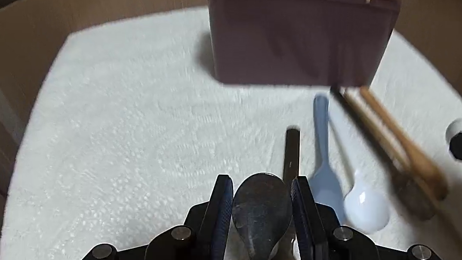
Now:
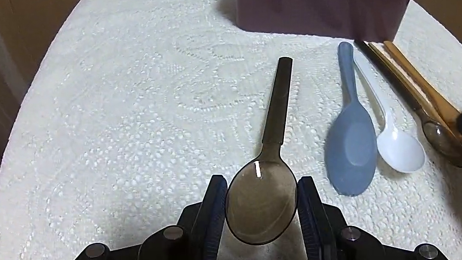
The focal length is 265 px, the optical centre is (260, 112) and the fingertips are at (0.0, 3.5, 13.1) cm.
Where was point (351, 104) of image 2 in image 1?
[322, 167]
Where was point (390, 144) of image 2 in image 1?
[358, 202]
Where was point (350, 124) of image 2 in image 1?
[319, 188]
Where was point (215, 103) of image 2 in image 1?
[195, 168]
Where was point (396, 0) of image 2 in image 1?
[375, 42]
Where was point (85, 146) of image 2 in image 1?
[81, 207]
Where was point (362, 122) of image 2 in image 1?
[330, 187]
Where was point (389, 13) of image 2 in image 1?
[368, 55]
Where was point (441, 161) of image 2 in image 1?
[408, 215]
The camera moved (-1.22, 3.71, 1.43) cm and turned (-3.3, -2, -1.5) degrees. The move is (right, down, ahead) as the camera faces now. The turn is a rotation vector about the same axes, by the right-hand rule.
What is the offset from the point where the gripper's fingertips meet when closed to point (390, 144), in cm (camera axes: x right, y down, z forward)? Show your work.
Match in image 1: (358, 202)
Lens distortion: too large to triangulate
Depth by eye ≈ 16.2 cm
Right of the camera ≈ 8.8 cm
Down from the camera ≈ 2.1 cm
Offset = (right, down, depth) − fingertips = (8.8, 2.1, 16.2) − (0.0, 3.5, 13.1) = (8.8, -1.4, 3.1) cm
If I closed now, would that point be between the fingertips? no
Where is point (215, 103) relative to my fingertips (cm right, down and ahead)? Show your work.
Match in image 1: (195, 168)
Lens distortion: small
Without the rotation = (195, 168) rotated by (3.3, 2, 1.5) degrees = (204, 150)
Parallax in y = 150 − 103 = 47 px
Pixels from centre = 150 − 112 = 38 px
Depth = (focal length × move down − pixels from centre × move ahead) ÷ parallax = (265 × 3.71 − 38 × 1.43) ÷ 47 = (983.15 − 54.34) ÷ 47 = 928.81 ÷ 47 = 19.8 cm
Right of the camera = (x − centre x) × depth ÷ focal length = (215 − 260) × 19.8 ÷ 265 = -3.4 cm
Down from the camera = (y − centre y) × depth ÷ focal length = (103 − 112) × 19.8 ÷ 265 = -0.7 cm
Offset = (right, down, depth) − fingertips = (-3.4, -0.7, 19.8) − (0.0, 3.5, 13.1) = (-3.4, -4.2, 6.7) cm
If I closed now, would that point be between the fingertips? no
